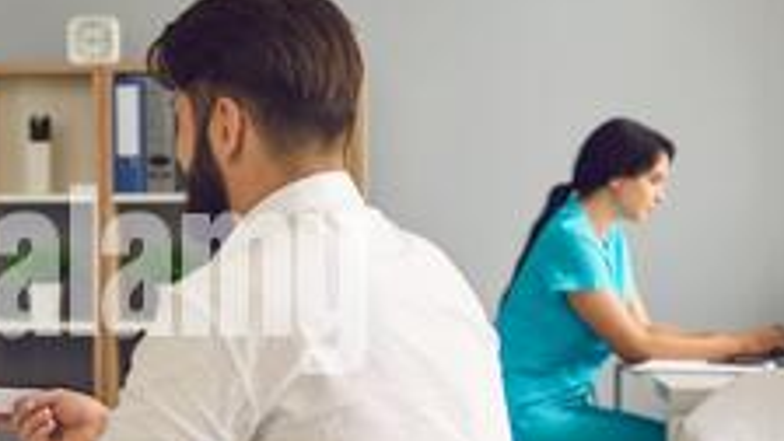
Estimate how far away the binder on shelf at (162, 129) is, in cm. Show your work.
Edges: (152, 79), (159, 193)
Actual size ≈ 30.1 cm
Size in the image = sqrt((159 - 152)^2 + (193 - 79)^2) = 114 px
Focal length ≈ 1670 px
Distance = focal length * actual size / size in the image = 1670 * 30.1 / 114 = 440.9 cm
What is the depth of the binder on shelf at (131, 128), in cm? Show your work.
Edges: (127, 77), (130, 193)
Actual size ≈ 30.2 cm
Size in the image = sqrt((130 - 127)^2 + (193 - 77)^2) = 116 px
Distance = focal length * actual size / size in the image = 1670 * 30.2 / 116 = 434.8 cm
